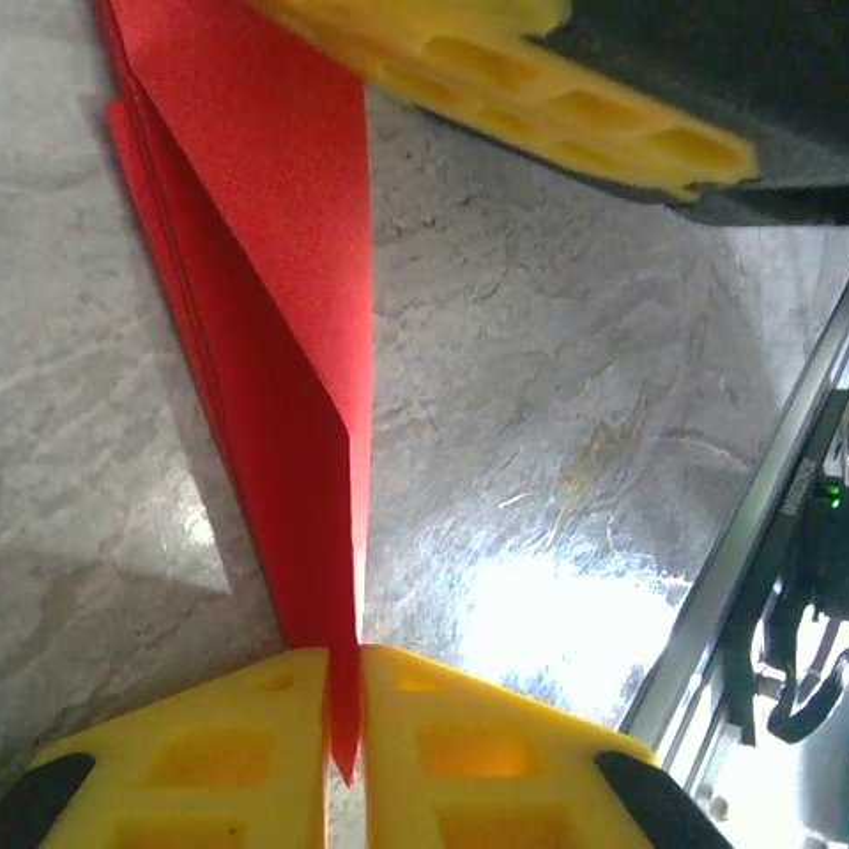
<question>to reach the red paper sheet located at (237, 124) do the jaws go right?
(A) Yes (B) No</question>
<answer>(B) No</answer>
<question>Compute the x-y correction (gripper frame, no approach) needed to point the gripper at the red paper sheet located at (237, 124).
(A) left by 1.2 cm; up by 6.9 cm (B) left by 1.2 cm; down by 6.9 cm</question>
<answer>(A) left by 1.2 cm; up by 6.9 cm</answer>
